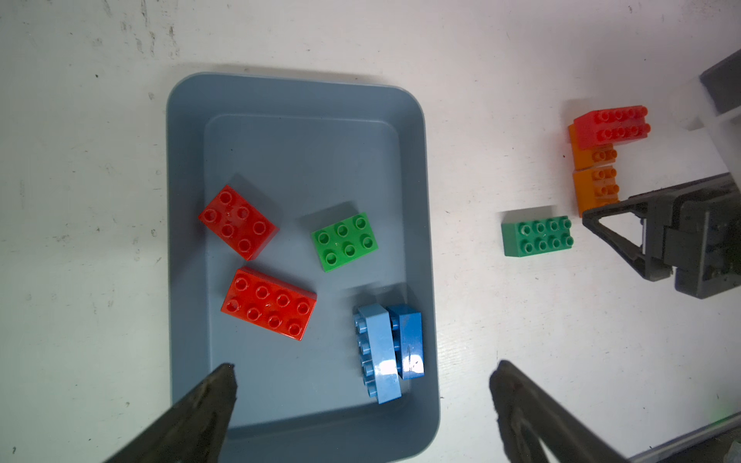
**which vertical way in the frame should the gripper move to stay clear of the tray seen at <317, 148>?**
down

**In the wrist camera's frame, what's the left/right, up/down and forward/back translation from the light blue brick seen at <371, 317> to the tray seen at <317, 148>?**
4.7cm to the left, 13.1cm up and 3.0cm forward

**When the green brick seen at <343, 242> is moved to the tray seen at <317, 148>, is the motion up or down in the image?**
up

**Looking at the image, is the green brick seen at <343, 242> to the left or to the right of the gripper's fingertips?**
left

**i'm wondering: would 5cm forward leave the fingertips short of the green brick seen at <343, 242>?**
yes

